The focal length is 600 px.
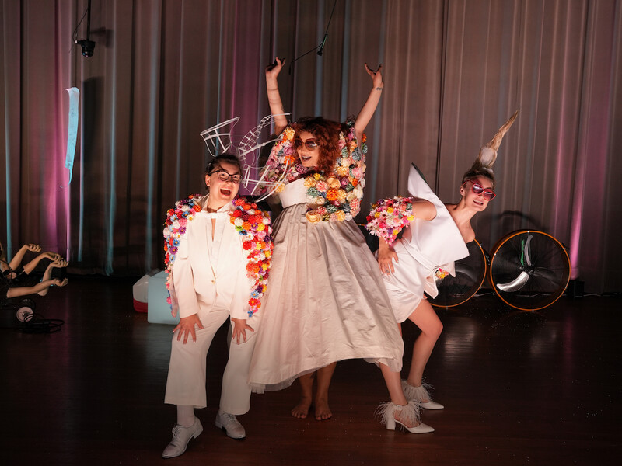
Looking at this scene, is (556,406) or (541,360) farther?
(541,360)

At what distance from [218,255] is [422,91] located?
444 centimetres

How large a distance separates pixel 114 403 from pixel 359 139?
6.30 ft

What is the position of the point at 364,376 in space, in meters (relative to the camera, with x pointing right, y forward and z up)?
(0.34, 3.75, -0.90)

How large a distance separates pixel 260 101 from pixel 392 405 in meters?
4.27

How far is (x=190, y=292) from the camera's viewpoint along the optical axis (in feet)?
8.79

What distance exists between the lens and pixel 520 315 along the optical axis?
18.1 ft

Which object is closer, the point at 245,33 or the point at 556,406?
the point at 556,406

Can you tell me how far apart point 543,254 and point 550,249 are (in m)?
0.08

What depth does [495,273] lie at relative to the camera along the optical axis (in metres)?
6.01

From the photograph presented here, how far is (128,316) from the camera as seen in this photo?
496cm

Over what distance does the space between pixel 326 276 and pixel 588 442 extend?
150 centimetres

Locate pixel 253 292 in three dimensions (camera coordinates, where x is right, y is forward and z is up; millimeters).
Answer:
(-263, 2738, -273)

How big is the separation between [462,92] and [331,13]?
1.65 meters

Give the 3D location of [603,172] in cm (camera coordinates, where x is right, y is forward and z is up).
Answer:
(318, 647, 66)

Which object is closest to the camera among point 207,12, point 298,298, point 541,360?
point 298,298

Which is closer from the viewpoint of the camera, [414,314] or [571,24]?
[414,314]

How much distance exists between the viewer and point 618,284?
257 inches

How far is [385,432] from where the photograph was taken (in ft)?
9.62

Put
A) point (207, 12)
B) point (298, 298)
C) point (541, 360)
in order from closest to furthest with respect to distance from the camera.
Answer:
1. point (298, 298)
2. point (541, 360)
3. point (207, 12)

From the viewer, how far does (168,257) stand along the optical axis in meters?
2.75

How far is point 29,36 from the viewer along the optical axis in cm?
638

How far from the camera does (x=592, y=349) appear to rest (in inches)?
176
